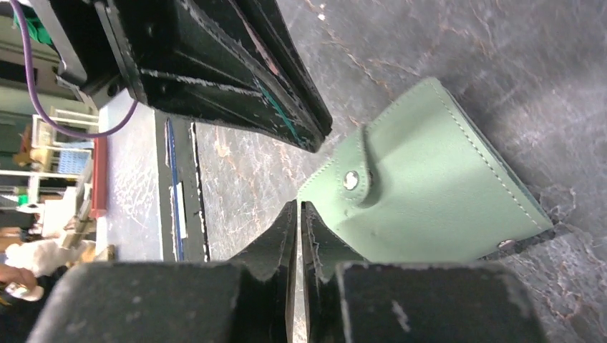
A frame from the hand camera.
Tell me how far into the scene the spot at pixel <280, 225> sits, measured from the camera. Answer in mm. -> It's roughly 108 mm from the lens.
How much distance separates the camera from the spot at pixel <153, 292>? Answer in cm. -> Roughly 3 cm from the viewpoint.
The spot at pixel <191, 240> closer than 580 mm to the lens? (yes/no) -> Yes
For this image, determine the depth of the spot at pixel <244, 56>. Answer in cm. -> 11 cm, roughly.
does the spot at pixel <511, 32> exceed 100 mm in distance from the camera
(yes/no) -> Yes
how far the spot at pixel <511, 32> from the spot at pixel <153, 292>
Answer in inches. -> Close to 6 in.
